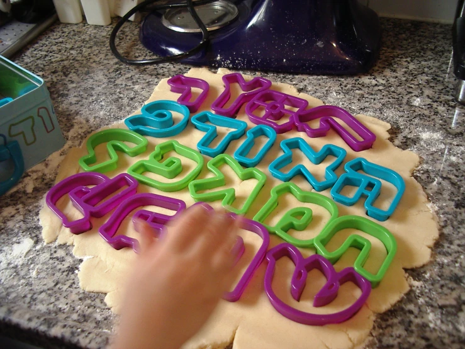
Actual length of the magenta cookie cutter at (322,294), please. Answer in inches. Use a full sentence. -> Physically, the magenta cookie cutter at (322,294) is about 2.9 inches in length.
